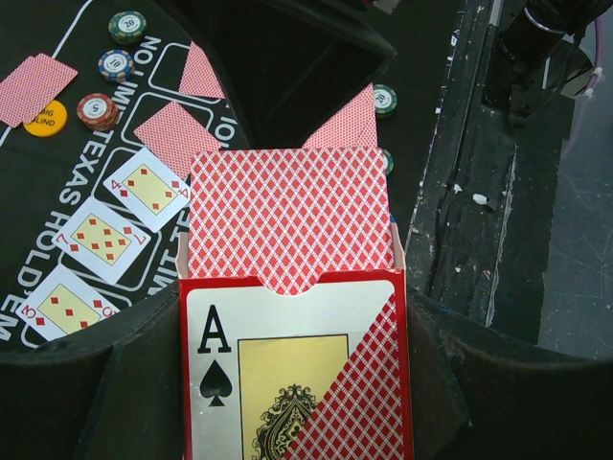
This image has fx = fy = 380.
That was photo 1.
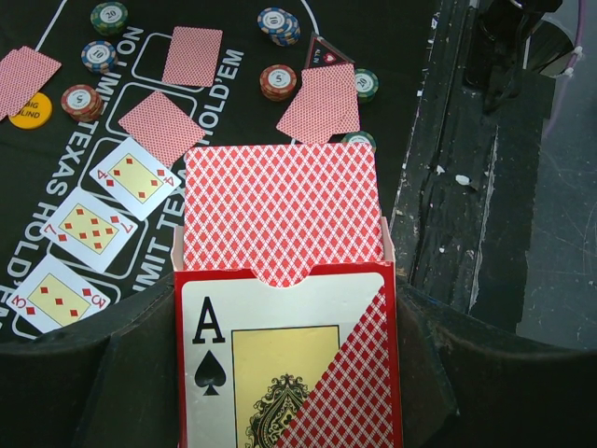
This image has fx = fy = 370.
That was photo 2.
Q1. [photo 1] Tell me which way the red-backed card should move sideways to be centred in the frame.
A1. right

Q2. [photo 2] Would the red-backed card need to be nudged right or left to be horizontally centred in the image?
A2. right

